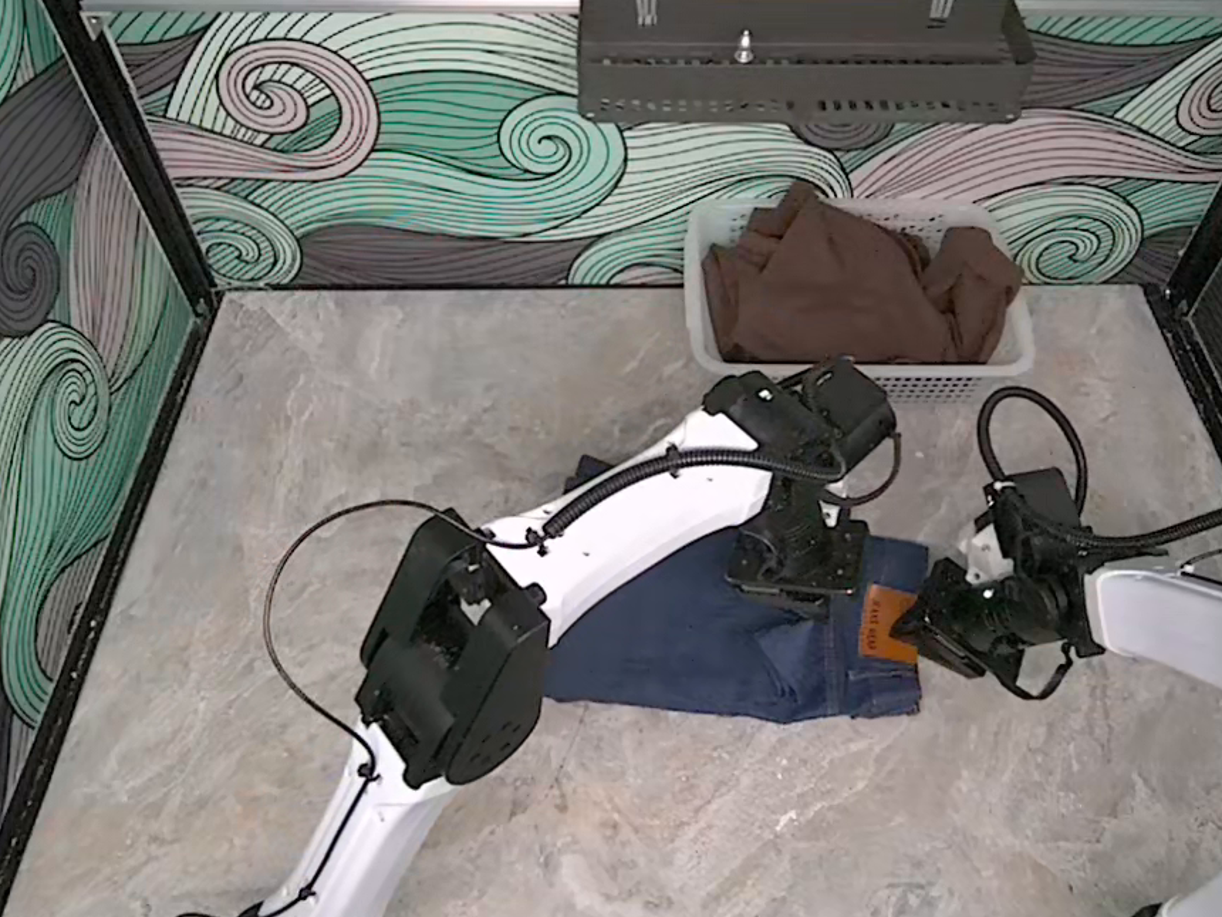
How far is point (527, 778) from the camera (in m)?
0.87
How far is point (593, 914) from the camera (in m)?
0.80
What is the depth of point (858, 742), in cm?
89.2
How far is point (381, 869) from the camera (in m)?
0.61
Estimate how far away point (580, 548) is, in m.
0.56
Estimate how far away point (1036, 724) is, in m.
0.90
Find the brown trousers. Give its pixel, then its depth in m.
(809, 277), 1.135 m
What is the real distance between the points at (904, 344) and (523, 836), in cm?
61.4
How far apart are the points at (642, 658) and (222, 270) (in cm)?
74.2
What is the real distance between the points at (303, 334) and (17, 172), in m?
0.35
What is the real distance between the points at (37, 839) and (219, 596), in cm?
23.6
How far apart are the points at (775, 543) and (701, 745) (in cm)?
24.8
